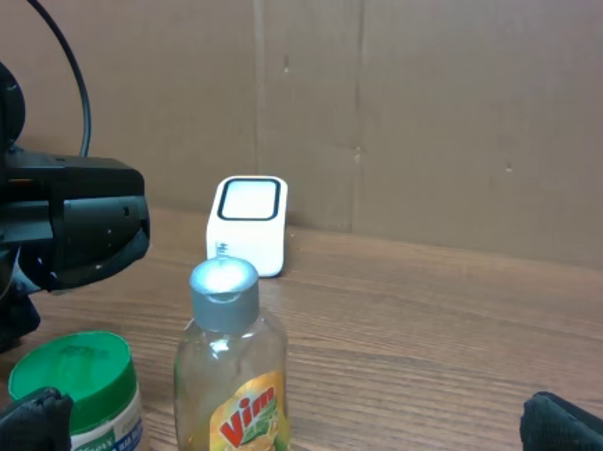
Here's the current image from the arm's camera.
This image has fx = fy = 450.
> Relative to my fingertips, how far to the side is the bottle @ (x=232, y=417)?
left 3.7 cm
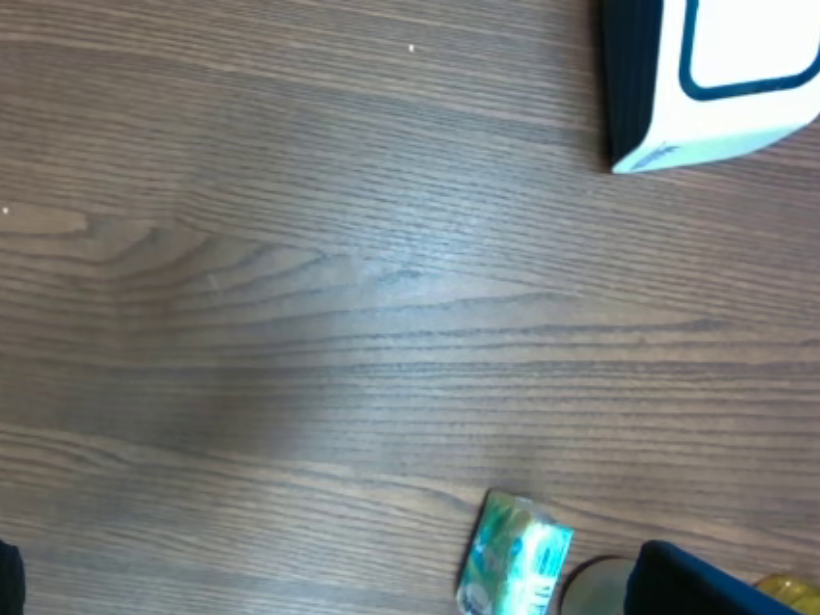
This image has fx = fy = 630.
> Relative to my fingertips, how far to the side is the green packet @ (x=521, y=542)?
right 10.7 cm
